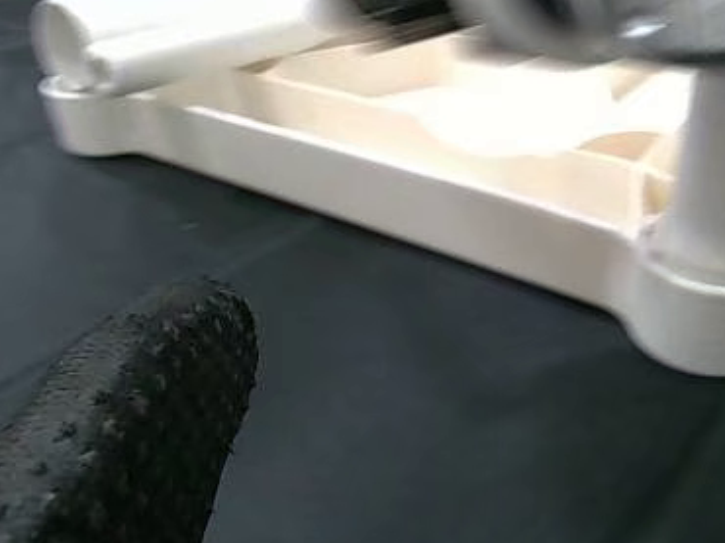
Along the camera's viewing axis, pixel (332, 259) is 32 centimetres out.
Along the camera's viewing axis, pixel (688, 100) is 23 centimetres out.
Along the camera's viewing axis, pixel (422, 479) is 22 centimetres out.
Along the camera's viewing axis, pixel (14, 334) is 30 centimetres out.
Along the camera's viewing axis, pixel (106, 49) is 38 centimetres out.
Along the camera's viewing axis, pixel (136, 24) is 40 centimetres out.
